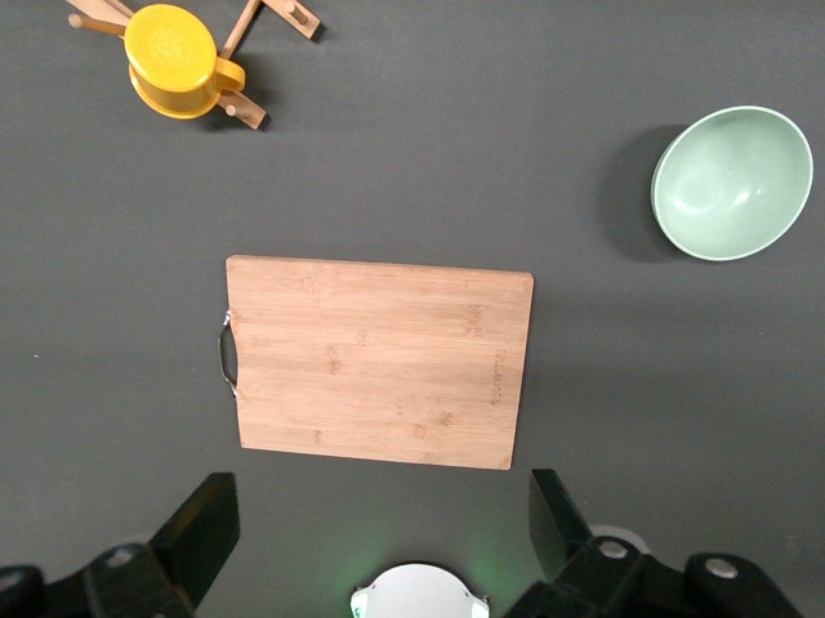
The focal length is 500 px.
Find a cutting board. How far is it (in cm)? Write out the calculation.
Location: (370, 361)
Endpoints: (236, 352), (522, 372)
Size in pixels = √((522 - 236)² + (372 - 352)²) = 287 px
Real size ≈ 32.4 cm
Distance from the camera = focal length · real size / size in pixels = 500 · 32.4 / 287 = 56.4 cm
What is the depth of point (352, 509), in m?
0.64
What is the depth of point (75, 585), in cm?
10.4
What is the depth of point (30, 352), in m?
0.61
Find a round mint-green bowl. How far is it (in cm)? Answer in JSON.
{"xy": [735, 177], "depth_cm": 48.2}
